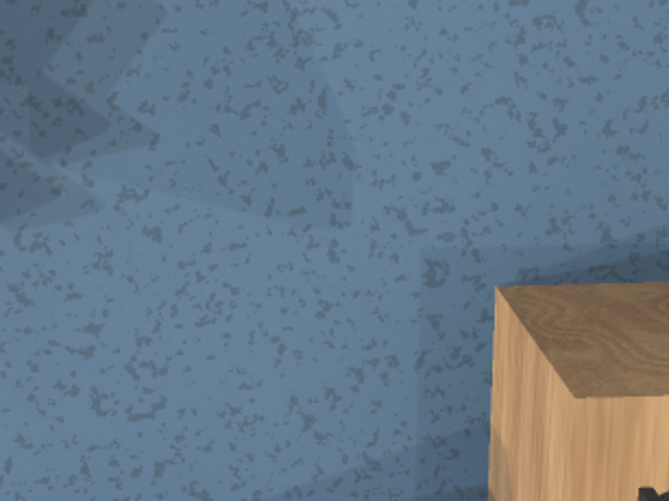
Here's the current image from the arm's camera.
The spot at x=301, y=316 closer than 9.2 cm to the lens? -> No.
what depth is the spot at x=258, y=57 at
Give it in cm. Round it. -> 18
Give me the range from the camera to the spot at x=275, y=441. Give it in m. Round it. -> 0.20
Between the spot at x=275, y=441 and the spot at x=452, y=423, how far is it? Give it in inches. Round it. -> 1
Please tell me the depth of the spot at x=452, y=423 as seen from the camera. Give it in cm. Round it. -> 20
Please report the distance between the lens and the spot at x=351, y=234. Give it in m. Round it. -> 0.19
